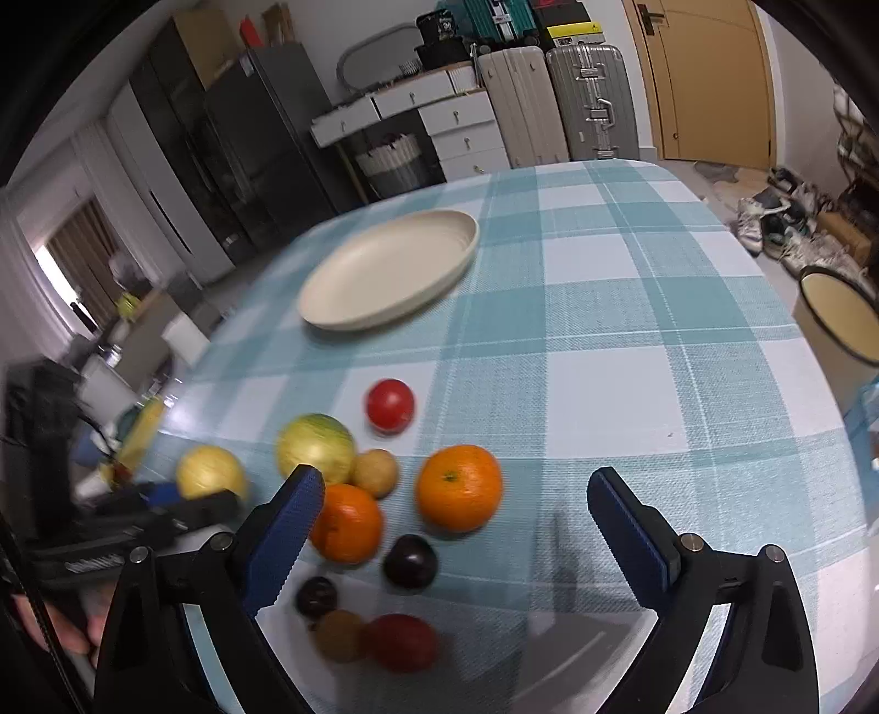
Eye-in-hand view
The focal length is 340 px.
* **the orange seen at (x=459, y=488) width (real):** 3.8 cm
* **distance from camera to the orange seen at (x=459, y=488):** 13.4 cm
